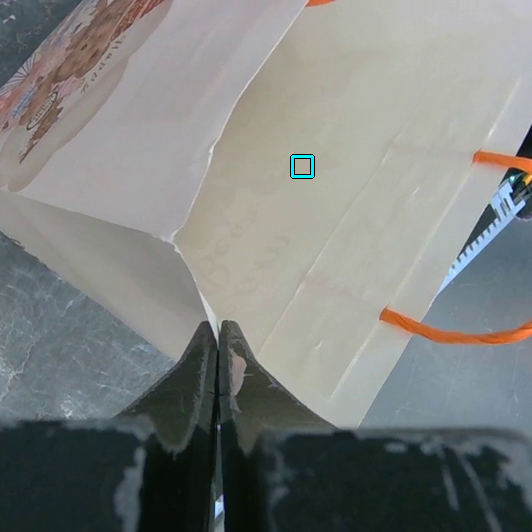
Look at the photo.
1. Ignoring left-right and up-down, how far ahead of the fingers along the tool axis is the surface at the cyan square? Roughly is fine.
13 cm
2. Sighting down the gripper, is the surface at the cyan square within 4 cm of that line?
no
